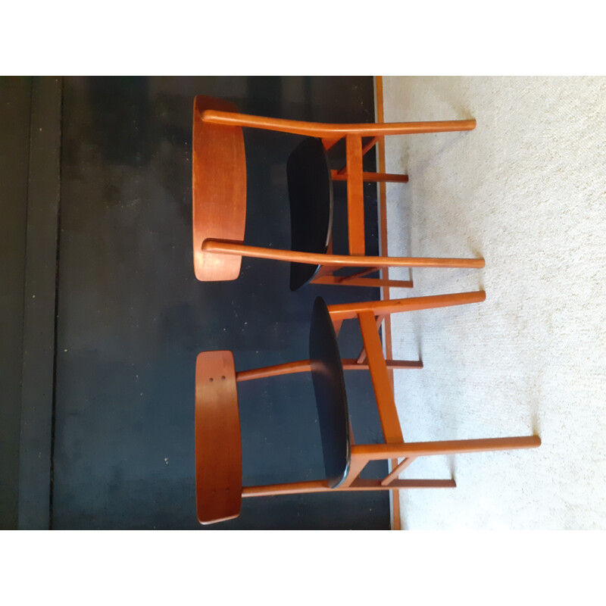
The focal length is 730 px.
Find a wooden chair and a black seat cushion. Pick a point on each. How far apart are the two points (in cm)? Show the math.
Wooden chair: at (329, 412), depth ≈ 175.7 cm
Black seat cushion: at (330, 394), depth ≈ 172.0 cm
Difference in the image plane ≈ 4.8 cm
Depth difference = 175.7 - 172.0 = 3.7 cm
Straight-line distance = √(difference in the image plane² + depth difference²) = √(4.8² + 3.7²) = 6.1 cm
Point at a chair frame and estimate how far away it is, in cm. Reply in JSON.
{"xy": [384, 406], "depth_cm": 181.0}
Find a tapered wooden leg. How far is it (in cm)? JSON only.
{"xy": [338, 259], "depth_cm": 179.0}
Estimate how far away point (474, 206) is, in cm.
207.1
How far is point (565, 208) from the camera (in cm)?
170.4
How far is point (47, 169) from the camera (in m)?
2.450
